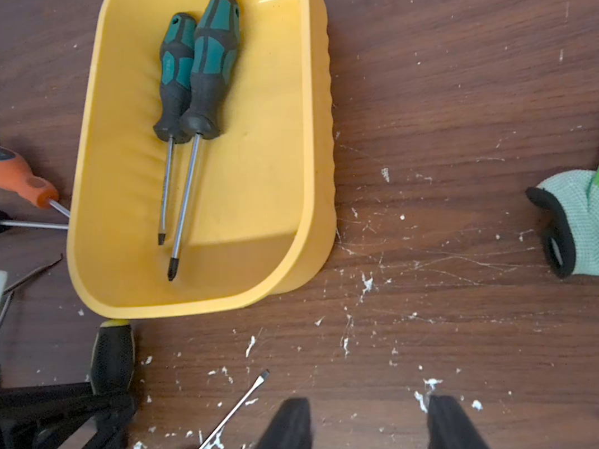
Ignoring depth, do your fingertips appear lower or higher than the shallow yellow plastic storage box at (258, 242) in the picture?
Lower.
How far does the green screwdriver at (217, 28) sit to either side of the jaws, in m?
left: 0.110
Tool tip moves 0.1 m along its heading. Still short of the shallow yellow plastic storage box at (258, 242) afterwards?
Yes.
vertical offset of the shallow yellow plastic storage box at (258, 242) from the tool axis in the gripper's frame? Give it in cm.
down: 5.3
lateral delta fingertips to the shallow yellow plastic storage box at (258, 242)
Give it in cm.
left: 7.4
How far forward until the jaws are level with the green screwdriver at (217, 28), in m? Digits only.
0.250
